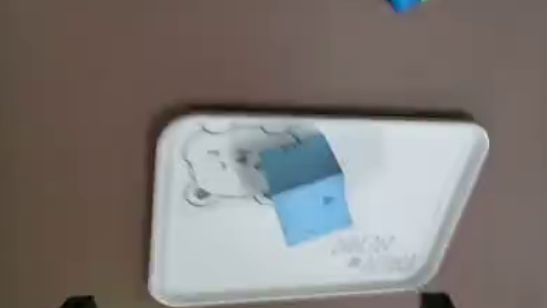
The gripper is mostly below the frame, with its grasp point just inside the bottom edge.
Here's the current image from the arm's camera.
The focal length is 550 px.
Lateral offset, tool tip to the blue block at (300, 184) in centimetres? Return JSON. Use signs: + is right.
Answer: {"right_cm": 1.3}
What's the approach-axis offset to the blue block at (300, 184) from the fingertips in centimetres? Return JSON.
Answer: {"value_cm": 28.1}
